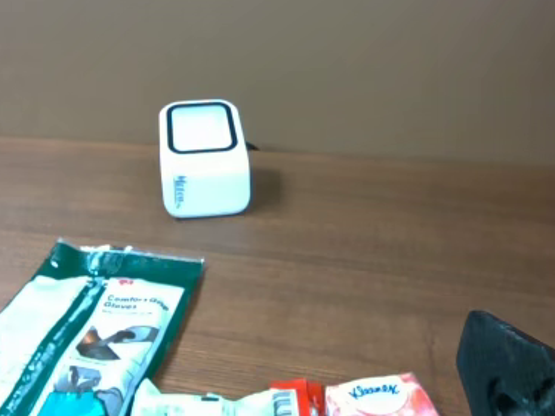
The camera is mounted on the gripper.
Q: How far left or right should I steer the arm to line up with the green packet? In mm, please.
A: left: 100
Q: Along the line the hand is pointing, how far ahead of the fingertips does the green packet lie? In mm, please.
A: 191
